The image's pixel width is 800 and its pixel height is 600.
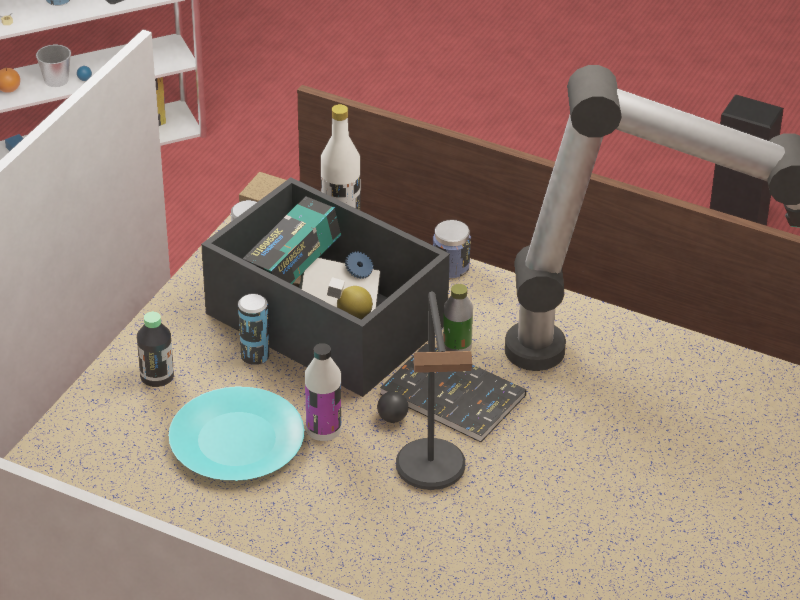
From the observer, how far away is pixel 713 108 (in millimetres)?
6072

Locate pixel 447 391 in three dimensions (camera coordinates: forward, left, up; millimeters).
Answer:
(4015, -86, -166)

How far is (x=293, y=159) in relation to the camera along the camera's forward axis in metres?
5.879

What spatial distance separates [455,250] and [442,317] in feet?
0.501

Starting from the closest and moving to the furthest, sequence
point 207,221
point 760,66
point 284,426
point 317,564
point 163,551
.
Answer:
1. point 163,551
2. point 317,564
3. point 284,426
4. point 207,221
5. point 760,66

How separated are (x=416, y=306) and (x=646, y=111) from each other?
0.596 meters

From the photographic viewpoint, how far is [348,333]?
3952 mm

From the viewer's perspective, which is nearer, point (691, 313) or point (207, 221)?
point (691, 313)

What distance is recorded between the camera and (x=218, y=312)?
13.686 feet

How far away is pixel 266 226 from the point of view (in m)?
4.225

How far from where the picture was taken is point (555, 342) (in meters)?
4.092

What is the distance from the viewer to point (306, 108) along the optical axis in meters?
4.589

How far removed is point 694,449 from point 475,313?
52.9 centimetres

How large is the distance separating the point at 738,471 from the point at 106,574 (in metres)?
1.123

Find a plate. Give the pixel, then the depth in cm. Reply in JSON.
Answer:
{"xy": [236, 433], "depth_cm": 394.4}

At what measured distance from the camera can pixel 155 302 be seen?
13.859 ft

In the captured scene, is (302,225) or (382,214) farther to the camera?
(382,214)

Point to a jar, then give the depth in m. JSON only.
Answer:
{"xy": [454, 245], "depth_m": 4.230}

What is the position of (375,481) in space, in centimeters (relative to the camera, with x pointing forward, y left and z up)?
(386.0, 4.3, -31.7)
